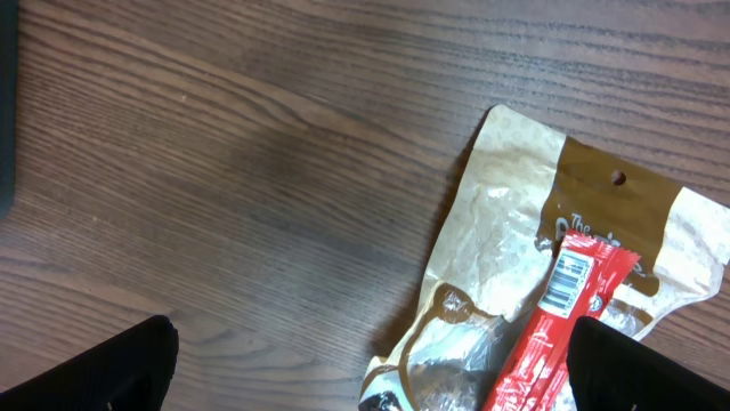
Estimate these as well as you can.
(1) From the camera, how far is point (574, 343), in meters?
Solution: I'd say 0.092 meters.
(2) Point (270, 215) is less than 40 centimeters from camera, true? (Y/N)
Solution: Y
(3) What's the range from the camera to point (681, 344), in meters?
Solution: Somewhere near 0.223 meters.
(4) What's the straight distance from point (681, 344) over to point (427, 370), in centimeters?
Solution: My estimate is 15.6 centimeters.
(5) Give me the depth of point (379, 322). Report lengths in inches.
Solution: Estimated at 9.4 inches.
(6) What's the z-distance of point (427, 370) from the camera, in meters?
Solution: That's 0.221 meters.
